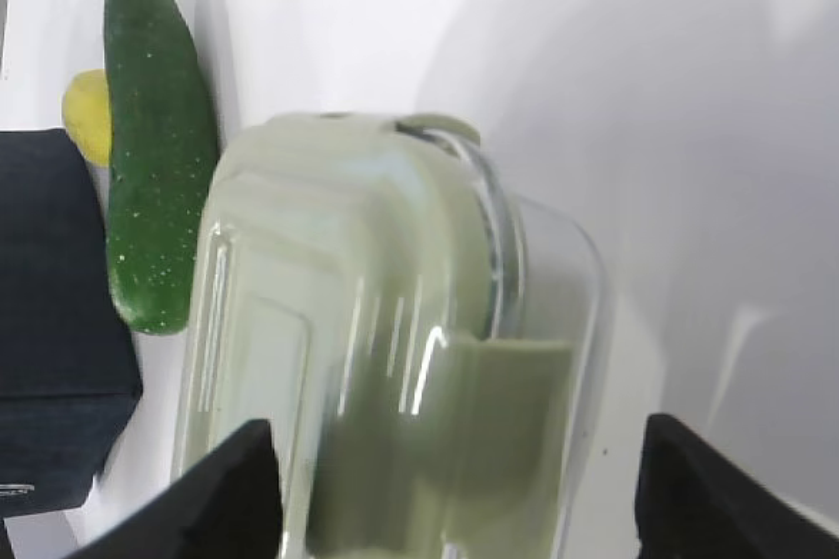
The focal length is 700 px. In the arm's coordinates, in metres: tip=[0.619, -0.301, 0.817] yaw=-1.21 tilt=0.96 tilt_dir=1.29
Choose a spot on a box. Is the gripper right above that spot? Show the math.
Box: at (388, 415)
Going straight down, the gripper lands at: (453, 464)
Error right in the picture ≈ 0.004 m
Error up in the picture ≈ 0.009 m
Picture right, in the arm's axes = (cos(yaw), sin(yaw)) = (cos(-1.21), sin(-1.21)) = (0.353, -0.936)
Picture up, in the arm's axes = (-sin(yaw), cos(yaw)) = (0.936, 0.353)
Move = error right × picture right + error up × picture up = 0.004 × (0.353, -0.936) + 0.009 × (0.936, 0.353) = (0.010, -0.001) m
New position = tip + move = (0.619, -0.301) + (0.010, -0.001) = (0.629, -0.302) m
Distance to move = √(0.010² + (-0.001)²) = 0.010 m
Lined up (within 0.02 m)? 0.010 < 0.02, so yes
